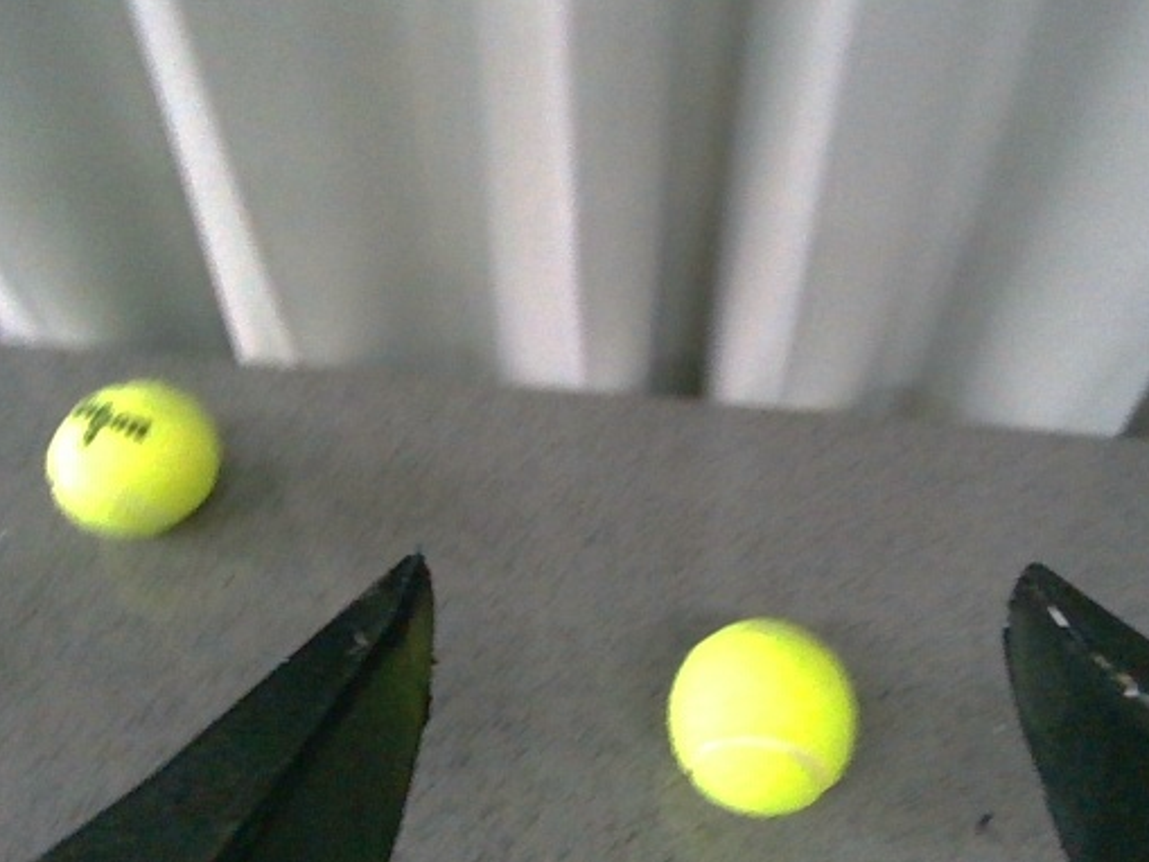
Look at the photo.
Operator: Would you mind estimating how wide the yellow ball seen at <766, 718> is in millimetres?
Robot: 69
